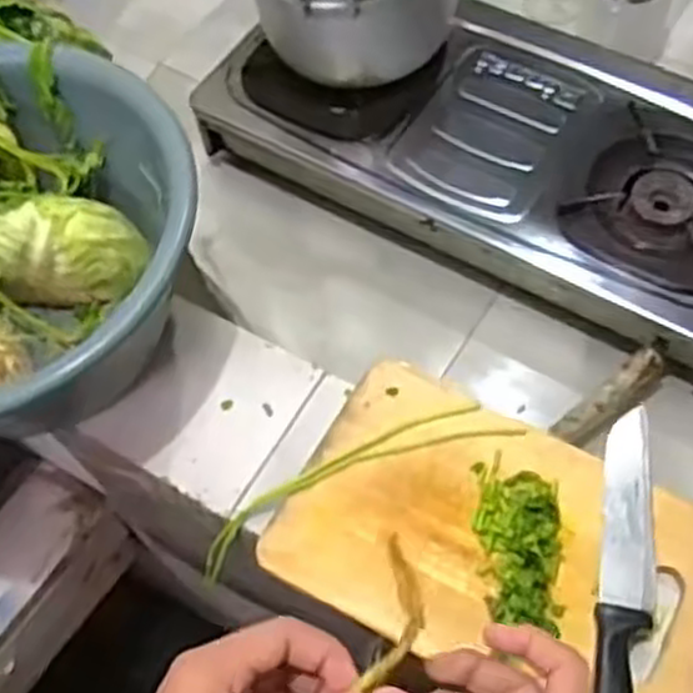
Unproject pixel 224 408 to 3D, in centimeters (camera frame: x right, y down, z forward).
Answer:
(-9.3, 4.8, 69.4)

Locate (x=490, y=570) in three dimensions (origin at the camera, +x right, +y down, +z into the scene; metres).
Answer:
(0.096, 0.150, 0.603)

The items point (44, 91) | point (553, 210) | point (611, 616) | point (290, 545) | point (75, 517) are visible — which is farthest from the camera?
point (553, 210)

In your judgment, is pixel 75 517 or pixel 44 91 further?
pixel 75 517

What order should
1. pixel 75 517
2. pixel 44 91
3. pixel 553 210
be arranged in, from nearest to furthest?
1. pixel 44 91
2. pixel 75 517
3. pixel 553 210

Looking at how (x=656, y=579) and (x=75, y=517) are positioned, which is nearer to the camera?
(x=656, y=579)

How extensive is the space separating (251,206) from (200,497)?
2.011ft

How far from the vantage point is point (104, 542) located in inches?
33.58

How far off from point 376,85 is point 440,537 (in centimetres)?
63.2

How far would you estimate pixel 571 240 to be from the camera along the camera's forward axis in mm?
952

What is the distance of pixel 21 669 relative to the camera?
2.733 ft

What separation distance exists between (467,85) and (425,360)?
13.15 inches

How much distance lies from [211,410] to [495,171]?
502mm

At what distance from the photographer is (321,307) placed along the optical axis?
3.595ft

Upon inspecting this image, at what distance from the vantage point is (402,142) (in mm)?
1067

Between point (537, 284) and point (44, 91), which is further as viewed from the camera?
point (537, 284)

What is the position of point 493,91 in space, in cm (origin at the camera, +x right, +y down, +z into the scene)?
(17.6, -30.4, 108.2)

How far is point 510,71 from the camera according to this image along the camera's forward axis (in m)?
1.095

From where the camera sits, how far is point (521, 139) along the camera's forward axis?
3.430 ft

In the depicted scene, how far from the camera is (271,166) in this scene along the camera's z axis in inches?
43.86

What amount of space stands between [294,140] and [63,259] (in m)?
0.481

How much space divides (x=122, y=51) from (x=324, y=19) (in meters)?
0.472

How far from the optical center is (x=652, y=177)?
0.996 meters
